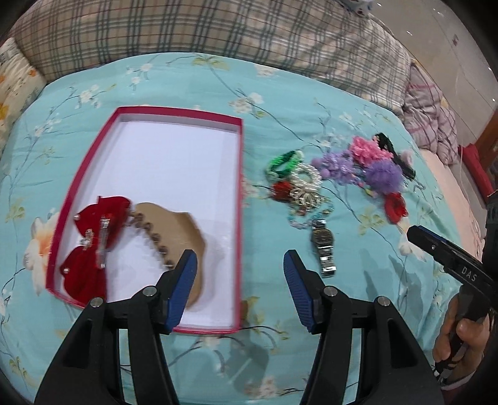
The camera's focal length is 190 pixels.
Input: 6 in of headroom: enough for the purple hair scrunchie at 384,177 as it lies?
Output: yes
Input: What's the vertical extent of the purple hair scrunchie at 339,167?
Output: approx. 1.3 in
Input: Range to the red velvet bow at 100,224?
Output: approx. 6.4 in
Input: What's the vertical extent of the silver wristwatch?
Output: approx. 0.7 in
